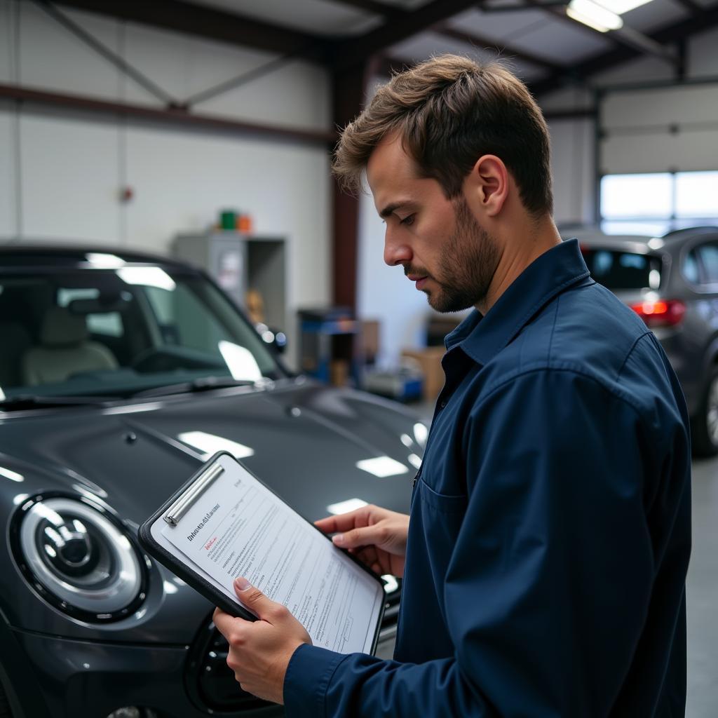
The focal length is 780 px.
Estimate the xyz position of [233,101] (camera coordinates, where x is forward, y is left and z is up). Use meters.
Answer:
(7.62, 1.24, 2.53)

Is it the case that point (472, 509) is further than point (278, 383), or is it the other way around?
point (278, 383)

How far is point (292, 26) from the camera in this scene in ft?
25.7

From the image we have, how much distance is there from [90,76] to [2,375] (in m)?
4.77

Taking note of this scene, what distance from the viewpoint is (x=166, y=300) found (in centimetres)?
282

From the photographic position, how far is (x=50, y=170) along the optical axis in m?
6.17

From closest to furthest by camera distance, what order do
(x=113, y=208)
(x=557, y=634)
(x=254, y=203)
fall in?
(x=557, y=634) < (x=113, y=208) < (x=254, y=203)

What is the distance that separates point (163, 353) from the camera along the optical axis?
9.00 feet

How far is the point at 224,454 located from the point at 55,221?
216 inches

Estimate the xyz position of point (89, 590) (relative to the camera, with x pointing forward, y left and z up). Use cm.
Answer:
(151, 53, -45)

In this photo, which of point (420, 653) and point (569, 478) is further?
point (420, 653)

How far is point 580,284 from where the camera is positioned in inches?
37.3

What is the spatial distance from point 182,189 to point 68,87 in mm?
1347

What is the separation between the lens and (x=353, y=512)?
1.43 meters

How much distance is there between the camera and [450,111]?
926 millimetres

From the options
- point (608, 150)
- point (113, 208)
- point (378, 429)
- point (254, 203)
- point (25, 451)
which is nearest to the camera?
point (25, 451)

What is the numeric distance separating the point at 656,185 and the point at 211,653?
1059 cm

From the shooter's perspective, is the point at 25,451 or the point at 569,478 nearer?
the point at 569,478

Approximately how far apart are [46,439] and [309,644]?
4.06 ft

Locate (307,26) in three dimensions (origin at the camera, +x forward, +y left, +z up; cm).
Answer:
(788, 52, 337)

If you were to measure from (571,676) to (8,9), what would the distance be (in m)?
6.44

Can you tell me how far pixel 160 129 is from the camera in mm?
6973

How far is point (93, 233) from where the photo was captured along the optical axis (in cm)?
654
